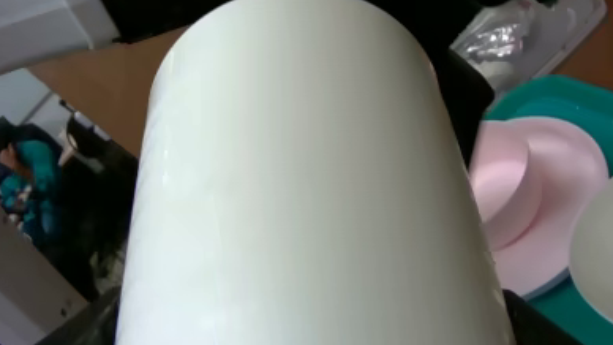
**Depth reading at the spot at (155,288)? No need to be exact. Tell me briefly.**
7 centimetres from the camera.

**The spot at (376,108) is how far from the camera? No need to be exact. Tell me briefly.**
About 8 centimetres from the camera.

**What is the depth value of the spot at (272,291)? No need to be exact. Tell me briefly.**
About 6 centimetres.

**please estimate depth for the spot at (199,192)
No need to be exact. Answer in a sentence.**
The camera is 8 centimetres from the spot at (199,192).

